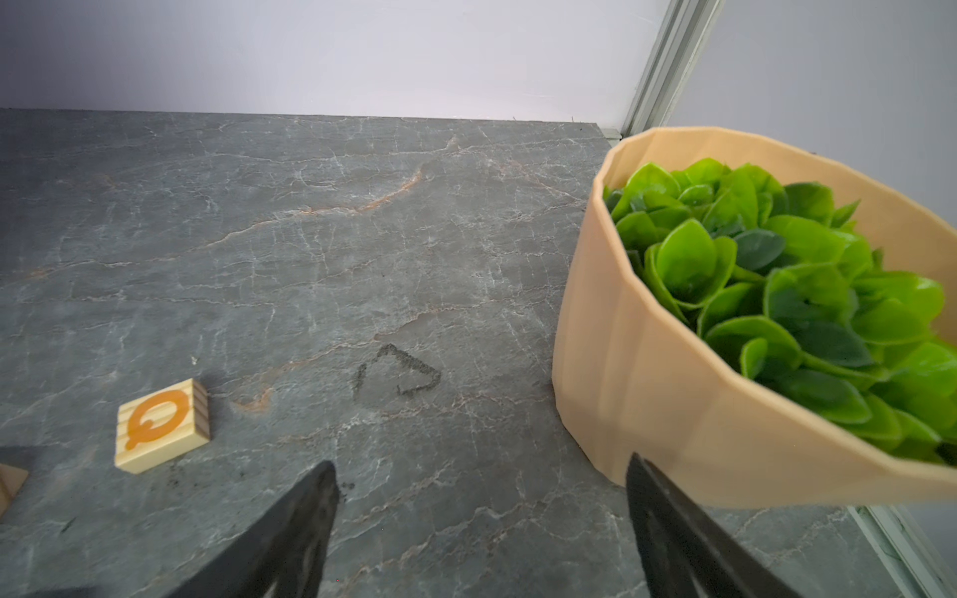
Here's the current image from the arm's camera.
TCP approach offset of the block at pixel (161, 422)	5.3 cm
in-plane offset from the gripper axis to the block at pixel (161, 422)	left: 15.3 cm, then down: 3.5 cm
